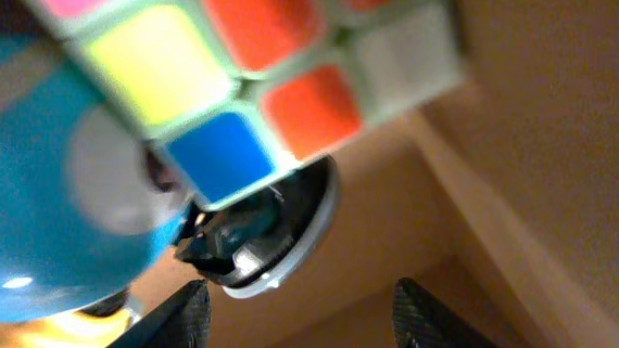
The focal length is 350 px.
**Relative to the camera, is the spot at pixel (x=272, y=261) farther off than the spot at pixel (x=332, y=306)?
(A) No
(B) Yes**
(A) No

**Which one is farther, camera-wise: the spot at pixel (x=108, y=217) or the spot at pixel (x=109, y=337)?
(A) the spot at pixel (x=109, y=337)
(B) the spot at pixel (x=108, y=217)**
(A) the spot at pixel (x=109, y=337)

**Depth estimate for the spot at pixel (x=298, y=219), please.
(A) 9 centimetres
(B) 31 centimetres
(C) 5 centimetres
(D) 17 centimetres**
(A) 9 centimetres

**What distance separates the spot at pixel (x=166, y=16) from the camera?
(A) 2 centimetres
(B) 1 centimetre
(C) 5 centimetres
(D) 3 centimetres**
(C) 5 centimetres

**What's the z-distance of the spot at pixel (x=173, y=145) from the camera?
(A) 6 centimetres
(B) 19 centimetres
(C) 11 centimetres**
(A) 6 centimetres

**How far is the spot at pixel (x=173, y=145) away from the spot at pixel (x=298, y=219)?
(A) 4 centimetres
(B) 6 centimetres
(C) 3 centimetres**
(A) 4 centimetres

**How distant is the spot at pixel (x=109, y=337) from the spot at pixel (x=332, y=306)?
(A) 6 centimetres
(B) 3 centimetres
(C) 10 centimetres**
(C) 10 centimetres

